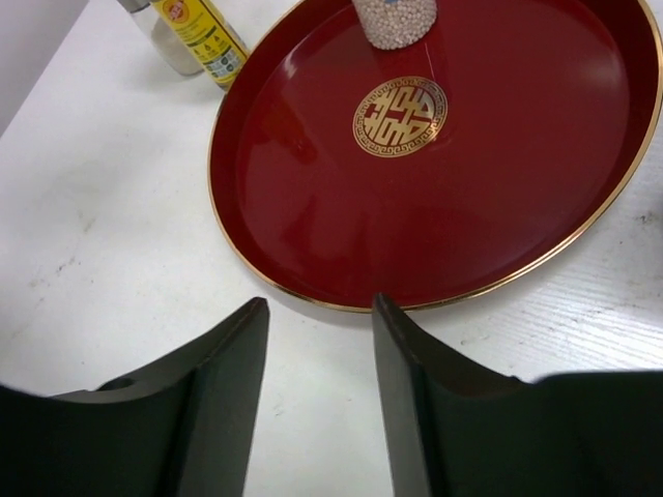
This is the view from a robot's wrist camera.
Input: Give me the range from the camera to the spot at (571, 283). (Unit: inches) Number only.
Output: 8.5
Input: What is the distance between the camera and the spot at (630, 327) in inches? Number only.
Output: 7.8
Input: Less than 10 inches between the lens and the spot at (21, 51)? Yes or no?
Output: no
Input: How far back from the lens is the spot at (73, 223) in inches? Number only.
Output: 16.3
Input: Estimate the distance between the camera and the spot at (239, 33). (Unit: inches) Number only.
Output: 16.4
Input: what is distance of the spot at (586, 20) to the camera
(Unit: inches) Number only.
Output: 10.4
